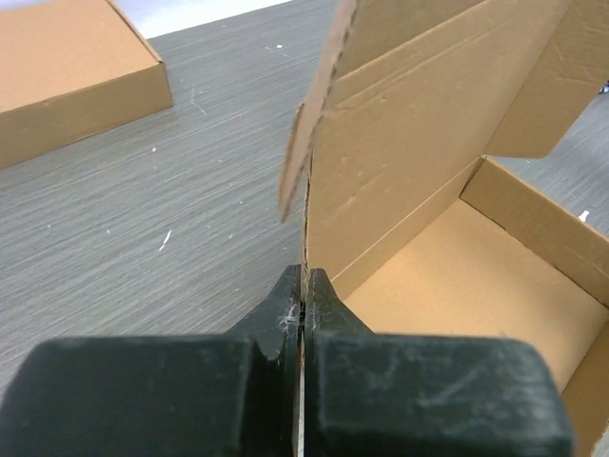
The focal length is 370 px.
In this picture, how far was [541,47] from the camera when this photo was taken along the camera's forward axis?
0.25m

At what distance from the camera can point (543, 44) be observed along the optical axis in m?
0.25

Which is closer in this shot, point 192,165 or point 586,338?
point 586,338

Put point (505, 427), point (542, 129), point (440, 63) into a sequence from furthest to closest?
point (542, 129) > point (440, 63) > point (505, 427)

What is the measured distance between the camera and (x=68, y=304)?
1.021 ft

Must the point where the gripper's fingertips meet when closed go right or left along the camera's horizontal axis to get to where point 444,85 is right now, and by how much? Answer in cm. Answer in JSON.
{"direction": "right", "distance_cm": 7.0}

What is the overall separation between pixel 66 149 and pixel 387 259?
364 millimetres

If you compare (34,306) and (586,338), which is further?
(586,338)

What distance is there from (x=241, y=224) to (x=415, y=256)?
0.570 feet

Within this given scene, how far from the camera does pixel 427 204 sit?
12.54 inches

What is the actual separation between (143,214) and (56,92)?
14.9 centimetres

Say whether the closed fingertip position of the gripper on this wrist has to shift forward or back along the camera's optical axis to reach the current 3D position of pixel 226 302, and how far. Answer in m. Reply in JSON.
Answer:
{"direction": "forward", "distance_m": 0.175}

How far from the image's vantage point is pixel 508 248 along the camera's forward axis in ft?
1.23

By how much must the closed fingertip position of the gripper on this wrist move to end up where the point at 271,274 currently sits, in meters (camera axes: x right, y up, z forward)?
(-0.028, -0.024, 0.194)

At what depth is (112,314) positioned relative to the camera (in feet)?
1.01

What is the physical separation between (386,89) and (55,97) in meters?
0.36

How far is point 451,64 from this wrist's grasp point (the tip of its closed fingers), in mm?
117

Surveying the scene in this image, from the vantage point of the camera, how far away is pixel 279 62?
528 mm

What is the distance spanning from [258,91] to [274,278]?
0.889 ft

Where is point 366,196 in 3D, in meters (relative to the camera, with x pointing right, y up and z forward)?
(0.034, 0.018, 0.204)

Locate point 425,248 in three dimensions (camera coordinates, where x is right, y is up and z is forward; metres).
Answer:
(0.119, -0.018, 0.367)

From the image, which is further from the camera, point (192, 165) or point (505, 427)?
point (192, 165)

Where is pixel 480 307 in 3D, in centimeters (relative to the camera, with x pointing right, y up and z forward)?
(16.0, -7.1, 33.9)

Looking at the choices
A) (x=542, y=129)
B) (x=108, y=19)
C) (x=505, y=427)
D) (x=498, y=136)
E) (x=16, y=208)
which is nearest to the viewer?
(x=505, y=427)

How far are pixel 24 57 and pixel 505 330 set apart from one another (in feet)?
1.81

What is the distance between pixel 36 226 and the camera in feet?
1.14

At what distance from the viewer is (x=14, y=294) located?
31.1 centimetres
